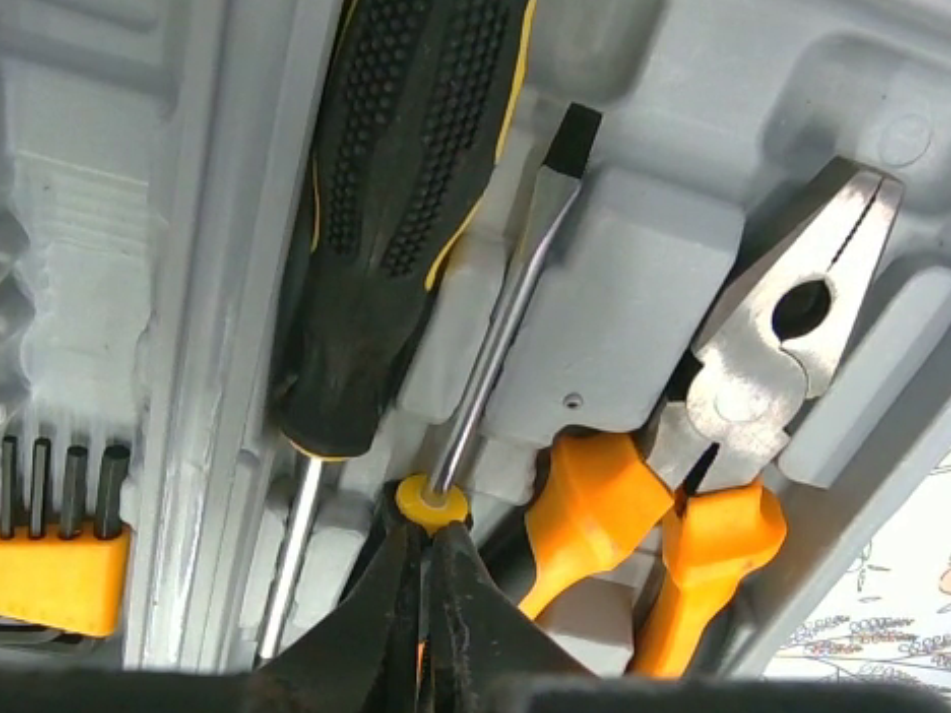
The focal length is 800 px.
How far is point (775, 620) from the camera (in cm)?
15.7
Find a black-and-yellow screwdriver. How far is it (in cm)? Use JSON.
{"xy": [429, 61], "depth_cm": 9.7}
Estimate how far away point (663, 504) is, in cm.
13.9
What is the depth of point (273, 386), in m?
0.132
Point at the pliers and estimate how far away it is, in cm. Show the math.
Pixel: (769, 350)
Opposite edges: (609, 570), (902, 201)
Span in pixels = sqrt((902 - 609)^2 + (570 - 201)^2) = 471 px
True span: about 7.4 cm
Distance = focal length * true span / span in pixels = 800 * 7.4 / 471 = 12.6 cm
